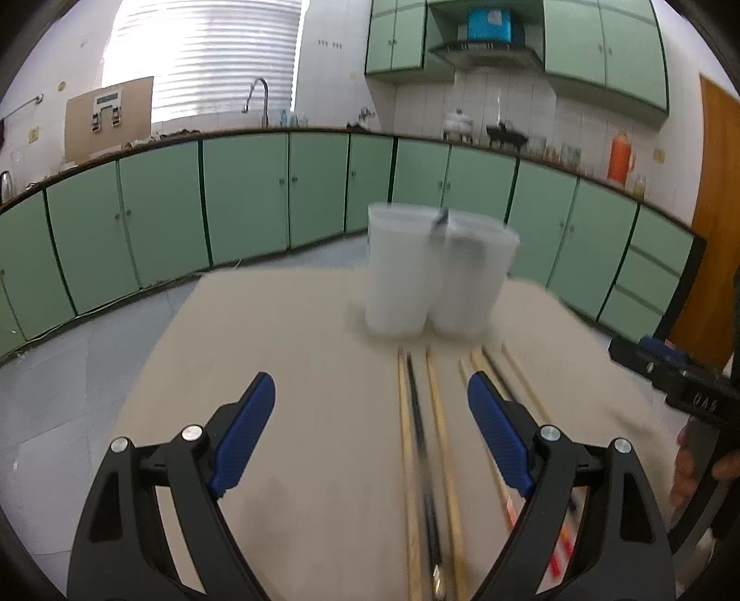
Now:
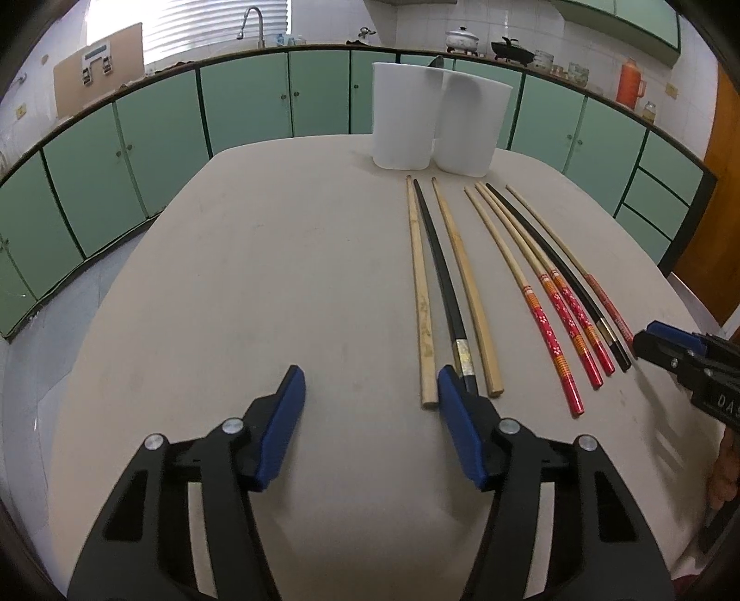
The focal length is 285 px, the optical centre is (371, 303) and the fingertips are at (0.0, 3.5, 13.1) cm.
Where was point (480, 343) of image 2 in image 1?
[454, 564]
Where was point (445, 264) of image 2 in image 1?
[431, 485]
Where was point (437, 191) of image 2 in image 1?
[430, 373]
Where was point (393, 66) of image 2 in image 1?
[394, 226]
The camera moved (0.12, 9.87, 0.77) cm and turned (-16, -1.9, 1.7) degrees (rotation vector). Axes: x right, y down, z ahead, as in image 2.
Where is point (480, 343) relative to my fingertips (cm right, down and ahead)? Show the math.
Match in image 1: (454, 564)
Lens distortion: too large to triangulate
Estimated depth ~ 13.9 cm
Right of the camera ~ 5.6 cm
Down from the camera ~ 2.1 cm
Offset = (right, down, depth) - fingertips = (5.6, 2.1, 13.9) - (0.0, 3.5, 13.1) = (5.6, -1.4, 0.8) cm
Between the fingers? no
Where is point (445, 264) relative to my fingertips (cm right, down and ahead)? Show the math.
Match in image 1: (431, 485)
Lens distortion: too large to triangulate
Estimated depth ~ 18.0 cm
Right of the camera = (x - centre x) * depth / focal length = (445 - 371) * 18.0 / 285 = 4.7 cm
Down from the camera = (y - centre y) * depth / focal length = (264 - 303) * 18.0 / 285 = -2.5 cm
Offset = (right, down, depth) - fingertips = (4.7, -2.5, 18.0) - (0.0, 3.5, 13.1) = (4.7, -6.0, 4.9) cm
Between the fingers? no
